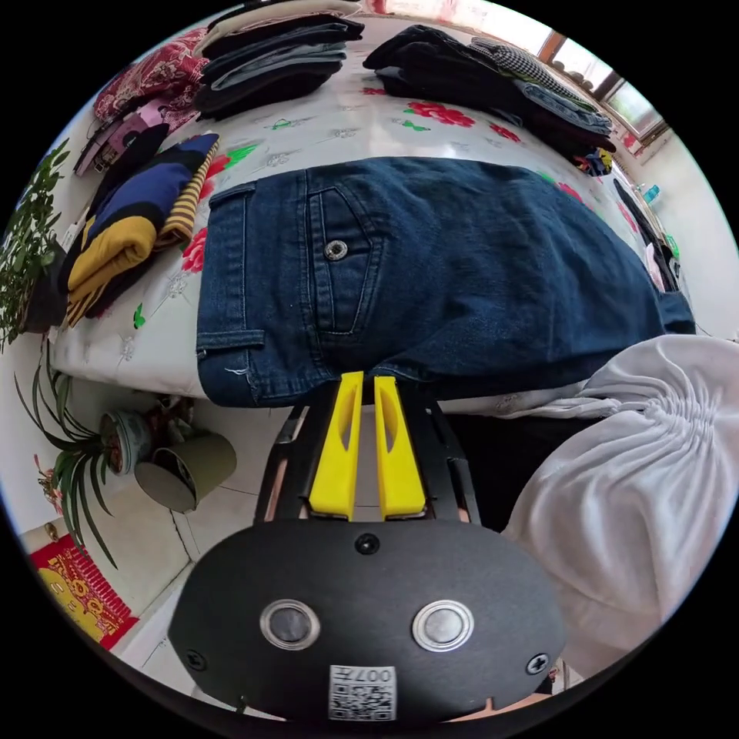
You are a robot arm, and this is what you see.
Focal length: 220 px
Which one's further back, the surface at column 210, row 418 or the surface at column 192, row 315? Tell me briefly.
The surface at column 210, row 418, by depth.
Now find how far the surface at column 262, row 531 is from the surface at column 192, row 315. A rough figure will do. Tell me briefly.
Roughly 233 millimetres in a straight line.
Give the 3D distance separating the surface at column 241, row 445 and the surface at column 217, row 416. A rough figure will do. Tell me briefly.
191 millimetres
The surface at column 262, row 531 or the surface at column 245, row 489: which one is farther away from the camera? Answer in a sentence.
It would be the surface at column 245, row 489.
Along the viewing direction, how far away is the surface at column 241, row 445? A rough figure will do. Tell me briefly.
Close to 920 millimetres.
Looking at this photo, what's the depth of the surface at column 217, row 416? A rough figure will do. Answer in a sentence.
I'd estimate 914 millimetres.
